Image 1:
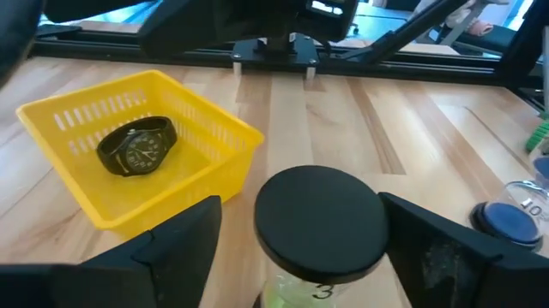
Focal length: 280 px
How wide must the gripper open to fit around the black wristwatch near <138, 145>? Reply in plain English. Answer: I'd say 2.5 inches.
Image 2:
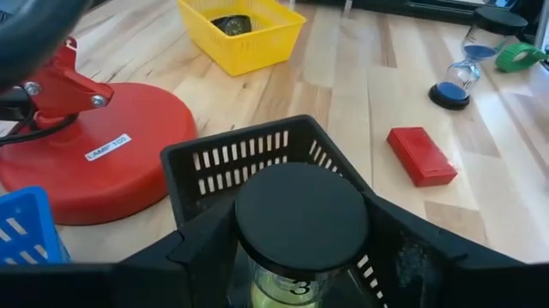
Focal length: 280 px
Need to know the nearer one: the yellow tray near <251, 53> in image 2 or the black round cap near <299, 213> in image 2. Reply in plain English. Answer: The black round cap is closest.
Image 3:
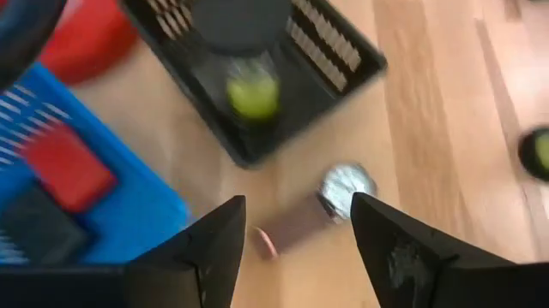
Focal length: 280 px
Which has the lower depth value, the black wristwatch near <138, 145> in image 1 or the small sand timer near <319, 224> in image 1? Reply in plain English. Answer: Should be the small sand timer.
